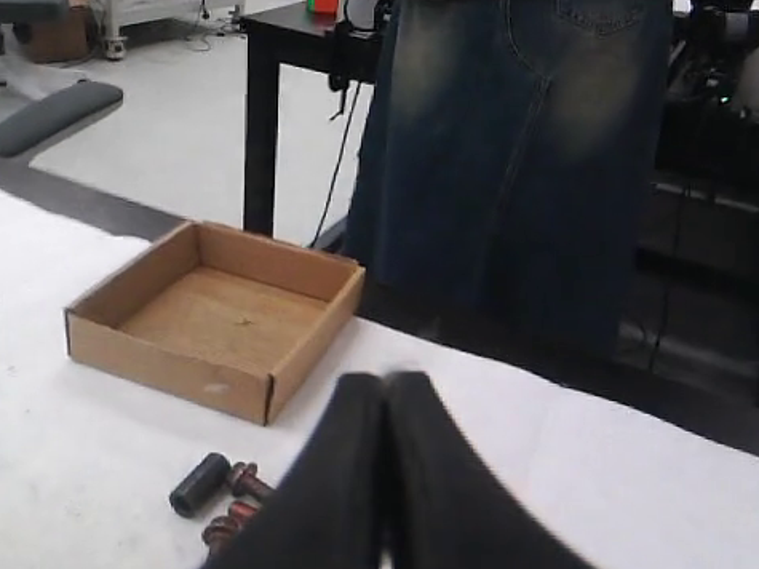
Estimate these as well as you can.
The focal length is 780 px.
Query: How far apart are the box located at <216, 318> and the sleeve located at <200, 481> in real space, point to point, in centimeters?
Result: 17.4 centimeters
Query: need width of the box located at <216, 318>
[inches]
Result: 6.3 inches wide.
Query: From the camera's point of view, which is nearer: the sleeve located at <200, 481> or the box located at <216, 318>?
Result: That's the sleeve.
